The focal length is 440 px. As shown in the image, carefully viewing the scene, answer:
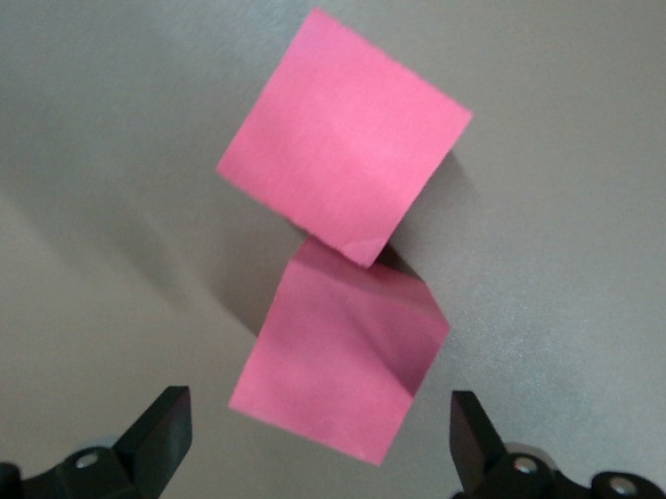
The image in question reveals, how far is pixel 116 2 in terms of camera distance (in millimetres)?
192

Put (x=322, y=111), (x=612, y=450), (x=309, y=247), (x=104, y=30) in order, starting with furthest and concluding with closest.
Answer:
(x=612, y=450), (x=104, y=30), (x=309, y=247), (x=322, y=111)

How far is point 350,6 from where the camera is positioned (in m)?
0.187

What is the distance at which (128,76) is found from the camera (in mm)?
198

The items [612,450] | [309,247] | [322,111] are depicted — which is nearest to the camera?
[322,111]

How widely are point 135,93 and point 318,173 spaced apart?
112 mm

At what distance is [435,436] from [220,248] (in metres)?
0.142

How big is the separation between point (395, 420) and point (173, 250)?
127 mm

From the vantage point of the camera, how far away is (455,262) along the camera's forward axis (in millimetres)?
205

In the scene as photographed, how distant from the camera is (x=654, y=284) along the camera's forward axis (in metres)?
0.202

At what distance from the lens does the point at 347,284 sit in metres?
0.147

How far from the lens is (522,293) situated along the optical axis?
206mm

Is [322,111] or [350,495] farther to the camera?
[350,495]

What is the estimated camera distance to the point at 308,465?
230 mm

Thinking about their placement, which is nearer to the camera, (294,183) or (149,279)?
(294,183)

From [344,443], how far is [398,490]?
0.308ft

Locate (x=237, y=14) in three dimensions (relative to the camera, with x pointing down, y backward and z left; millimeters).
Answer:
(-102, -190, 41)

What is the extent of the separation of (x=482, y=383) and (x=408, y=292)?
8.1 cm

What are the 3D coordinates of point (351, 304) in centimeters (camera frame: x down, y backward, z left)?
(1.8, -14.7, -0.6)

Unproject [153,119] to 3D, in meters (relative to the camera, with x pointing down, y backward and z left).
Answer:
(-0.059, -0.200, 0.081)

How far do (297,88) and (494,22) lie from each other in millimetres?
105

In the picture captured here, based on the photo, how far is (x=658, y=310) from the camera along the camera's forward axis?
0.204m

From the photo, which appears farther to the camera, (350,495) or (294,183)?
(350,495)
